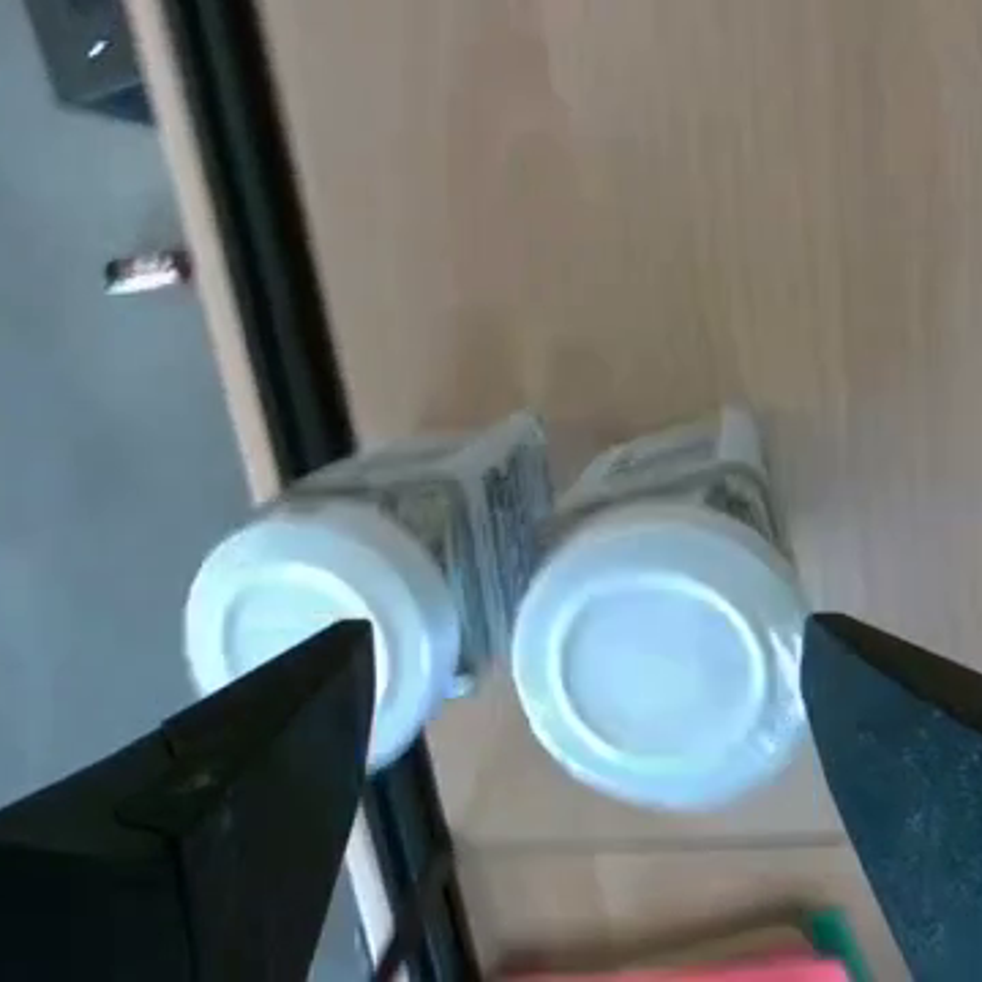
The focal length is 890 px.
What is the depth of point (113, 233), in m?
1.19
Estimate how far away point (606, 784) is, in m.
0.13
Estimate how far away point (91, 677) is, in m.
1.38
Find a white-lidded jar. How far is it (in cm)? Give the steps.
Location: (661, 612)
Endpoints: (513, 665), (794, 587)
Size in pixels = √((794 − 513)² + (665 − 587)²) = 292 px
Real size ≈ 4.2 cm
Distance from the camera = focal length × real size / size in pixels = 890 × 4.2 / 292 = 12.8 cm
